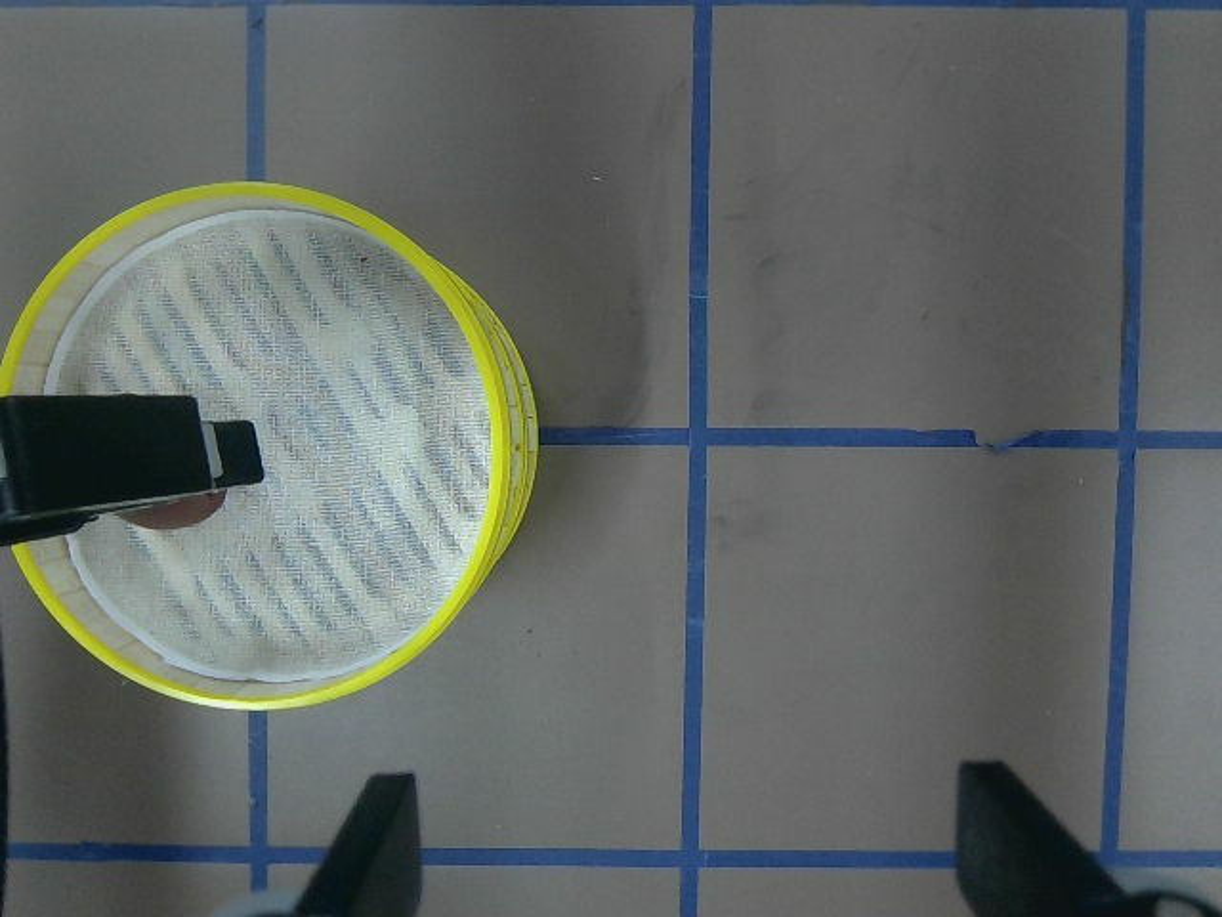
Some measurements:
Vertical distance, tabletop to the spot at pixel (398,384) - 0.086 m
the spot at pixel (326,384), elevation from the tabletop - 0.084 m
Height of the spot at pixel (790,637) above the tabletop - 0.000 m
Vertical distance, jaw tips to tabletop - 0.331 m
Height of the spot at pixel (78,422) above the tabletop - 0.238 m
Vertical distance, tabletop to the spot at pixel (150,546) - 0.088 m
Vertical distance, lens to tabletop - 0.487 m
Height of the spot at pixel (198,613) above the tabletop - 0.088 m
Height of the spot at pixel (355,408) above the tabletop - 0.085 m
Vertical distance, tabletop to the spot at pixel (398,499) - 0.086 m
